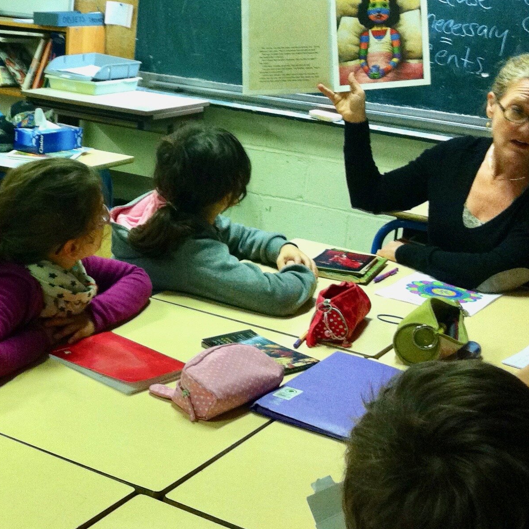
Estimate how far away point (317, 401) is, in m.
1.662
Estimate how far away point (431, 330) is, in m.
1.854
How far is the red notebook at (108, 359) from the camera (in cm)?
175.8
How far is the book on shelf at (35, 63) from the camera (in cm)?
485.2
